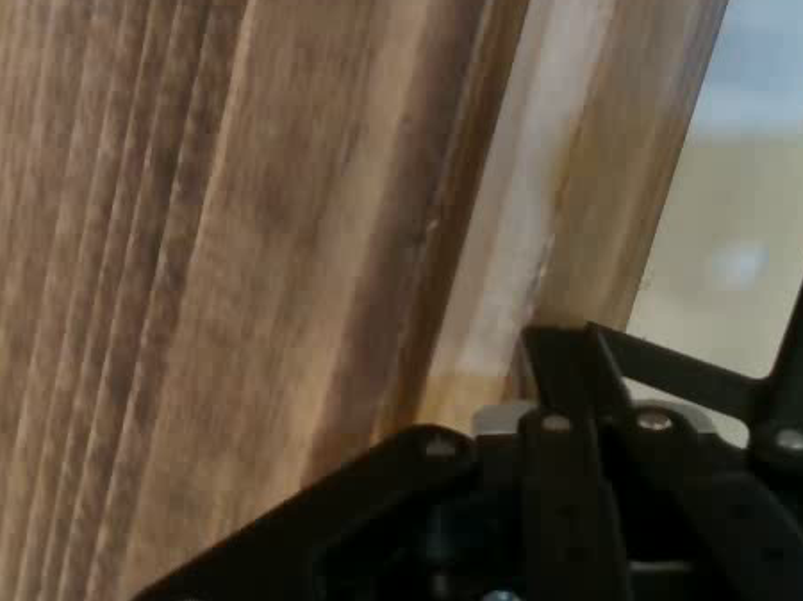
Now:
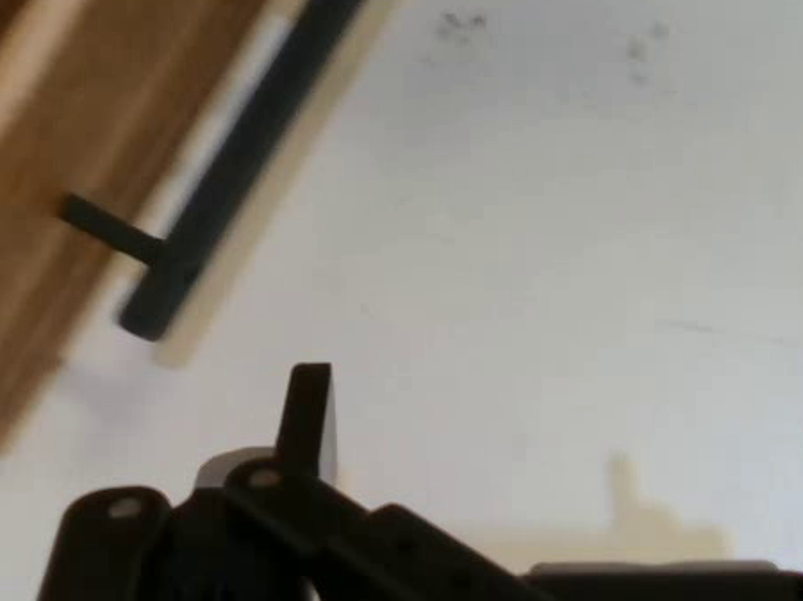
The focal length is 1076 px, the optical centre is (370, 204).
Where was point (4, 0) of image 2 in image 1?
[467, 138]
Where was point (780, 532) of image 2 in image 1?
out of view
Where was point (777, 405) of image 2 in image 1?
out of view
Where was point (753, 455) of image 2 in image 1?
out of view
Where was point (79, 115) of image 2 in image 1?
[586, 233]
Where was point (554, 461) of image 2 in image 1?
out of view
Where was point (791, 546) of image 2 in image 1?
out of view
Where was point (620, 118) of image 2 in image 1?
out of view
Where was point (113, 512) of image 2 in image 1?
on the gripper
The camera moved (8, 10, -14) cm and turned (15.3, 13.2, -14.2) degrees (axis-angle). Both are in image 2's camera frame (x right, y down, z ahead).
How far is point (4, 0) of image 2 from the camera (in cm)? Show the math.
Match in image 1: (467, 138)
Lens distortion: small
Corrected for the turn = (467, 138) rotated by (-15.3, -13.2, 14.2) degrees = (195, 423)
Disparity in y = 423 − 0 = 423 px
Pixels from centre = 423 − 204 = 219 px
Depth = (focal length × move down − pixels from centre × move ahead) / disparity = (1076 × 10 − 219 × (-14)) / 423 = (10760 − (-3066)) / 423 = 13826 / 423 = 32.7 cm
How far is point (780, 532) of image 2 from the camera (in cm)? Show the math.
Match in image 1: out of view, so can't triangulate
Estimated depth ≈ 35.7 cm
